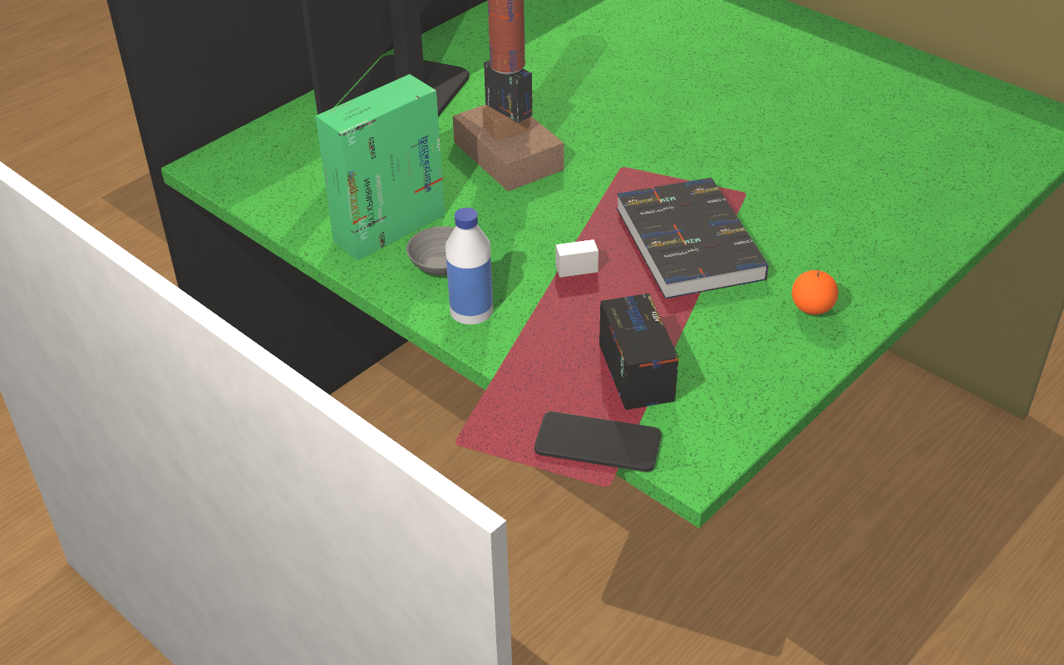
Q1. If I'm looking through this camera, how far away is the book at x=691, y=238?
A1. Maybe 1.88 metres.

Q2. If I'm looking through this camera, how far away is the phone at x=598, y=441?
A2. Maybe 1.61 metres.

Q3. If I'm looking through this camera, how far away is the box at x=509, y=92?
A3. Maybe 1.99 metres.

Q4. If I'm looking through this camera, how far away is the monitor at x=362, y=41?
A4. Maybe 2.03 metres.

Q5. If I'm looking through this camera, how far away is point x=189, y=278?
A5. Maybe 2.23 metres.

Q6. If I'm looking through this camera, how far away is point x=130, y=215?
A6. Maybe 3.14 metres.

